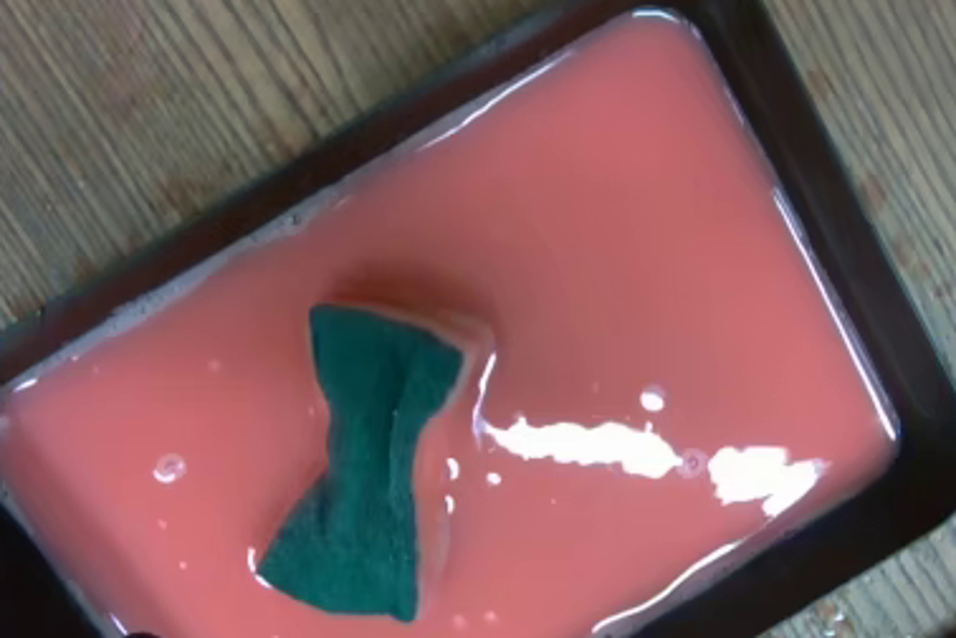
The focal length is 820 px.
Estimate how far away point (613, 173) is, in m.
0.256
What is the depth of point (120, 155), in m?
0.247
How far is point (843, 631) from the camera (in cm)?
29.6
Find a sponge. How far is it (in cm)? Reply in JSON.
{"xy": [373, 462], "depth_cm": 23.8}
